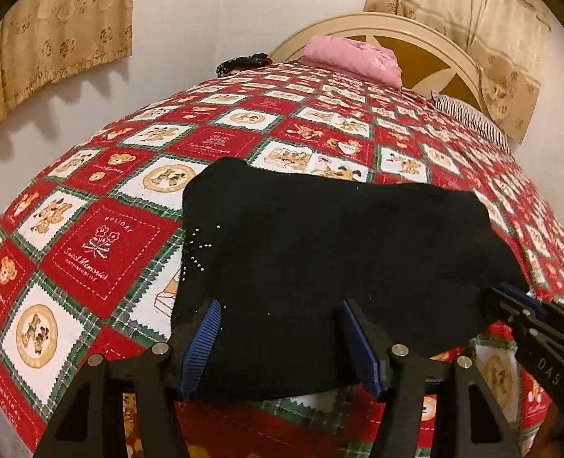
please estimate depth for point 122,221
Around 0.165 m
Estimate, in the real 3D scene, the distance from point 372,61 to point 417,152.
Around 1.018 m
Can you tell how much farther the camera is from point 417,152 than from point 380,190?
Around 0.166 m
closest to cam between point 363,421 and point 406,231?
Point 363,421
Distance of point 325,232 from the lens?
Around 0.147 m
How far is point 380,190 from point 325,232?
Around 0.071 m
Compute the depth of point 372,61 in camera coordinates.
Around 0.965 m
